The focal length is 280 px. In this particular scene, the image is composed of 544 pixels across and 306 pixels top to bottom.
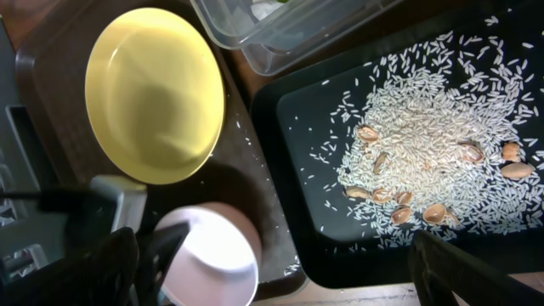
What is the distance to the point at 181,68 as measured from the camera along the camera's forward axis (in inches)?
11.40

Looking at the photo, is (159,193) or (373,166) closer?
(373,166)

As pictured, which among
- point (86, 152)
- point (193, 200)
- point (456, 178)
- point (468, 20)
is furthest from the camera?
point (86, 152)

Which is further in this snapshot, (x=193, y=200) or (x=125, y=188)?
(x=193, y=200)

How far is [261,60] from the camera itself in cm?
26.2

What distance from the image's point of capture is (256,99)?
0.240m

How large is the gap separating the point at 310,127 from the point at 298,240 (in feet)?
0.360

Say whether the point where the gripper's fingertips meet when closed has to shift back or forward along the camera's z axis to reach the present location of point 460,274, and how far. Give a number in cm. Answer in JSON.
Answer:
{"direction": "back", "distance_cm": 2.5}

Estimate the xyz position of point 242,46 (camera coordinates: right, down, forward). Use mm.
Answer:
(-17, -67, 175)

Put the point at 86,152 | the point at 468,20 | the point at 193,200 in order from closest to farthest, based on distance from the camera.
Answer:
the point at 468,20 < the point at 193,200 < the point at 86,152

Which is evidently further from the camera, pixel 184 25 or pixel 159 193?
pixel 159 193

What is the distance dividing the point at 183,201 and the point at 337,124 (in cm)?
19.9

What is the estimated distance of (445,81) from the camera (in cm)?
21.3

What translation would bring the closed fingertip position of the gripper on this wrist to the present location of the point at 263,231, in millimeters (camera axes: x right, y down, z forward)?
(-7, 51, 200)

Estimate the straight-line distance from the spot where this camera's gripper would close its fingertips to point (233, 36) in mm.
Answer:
138

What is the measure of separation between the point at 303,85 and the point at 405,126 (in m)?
0.094

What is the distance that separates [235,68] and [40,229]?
330 millimetres

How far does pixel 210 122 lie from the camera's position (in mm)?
289

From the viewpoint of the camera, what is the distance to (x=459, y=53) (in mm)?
207

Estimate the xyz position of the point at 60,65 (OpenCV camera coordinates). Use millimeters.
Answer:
(-271, -113, 355)

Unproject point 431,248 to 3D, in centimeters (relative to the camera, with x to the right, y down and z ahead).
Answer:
(4.8, 2.9, 8.2)

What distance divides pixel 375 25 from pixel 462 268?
20.8 centimetres

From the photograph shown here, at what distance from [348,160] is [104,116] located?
0.945ft

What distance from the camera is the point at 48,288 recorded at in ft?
0.197

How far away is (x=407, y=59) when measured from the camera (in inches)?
8.65

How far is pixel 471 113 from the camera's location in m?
0.211

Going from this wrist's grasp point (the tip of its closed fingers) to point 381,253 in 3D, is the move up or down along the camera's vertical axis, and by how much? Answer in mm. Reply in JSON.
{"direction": "down", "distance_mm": 60}
